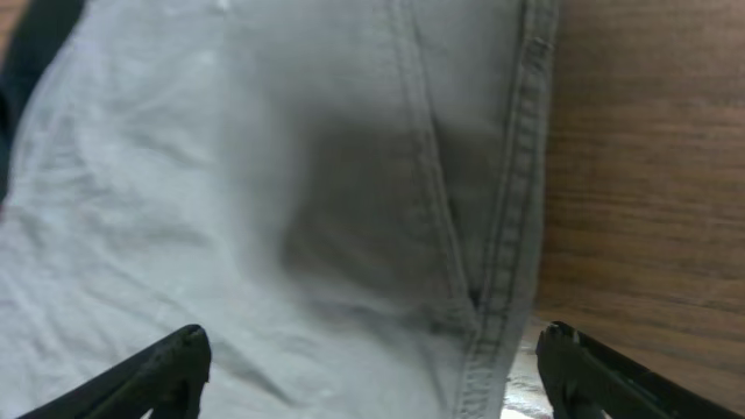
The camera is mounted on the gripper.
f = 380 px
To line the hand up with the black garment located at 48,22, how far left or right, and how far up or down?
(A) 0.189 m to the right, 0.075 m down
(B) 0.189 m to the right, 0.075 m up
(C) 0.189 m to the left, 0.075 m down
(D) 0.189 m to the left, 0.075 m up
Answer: (D)
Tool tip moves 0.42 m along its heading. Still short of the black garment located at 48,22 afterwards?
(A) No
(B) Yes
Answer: (A)
